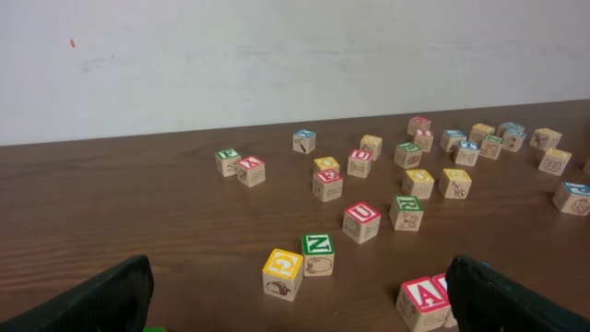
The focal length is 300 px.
> Robot, how far are your fingertips from the cube near column 281, row 270?
18.2 cm
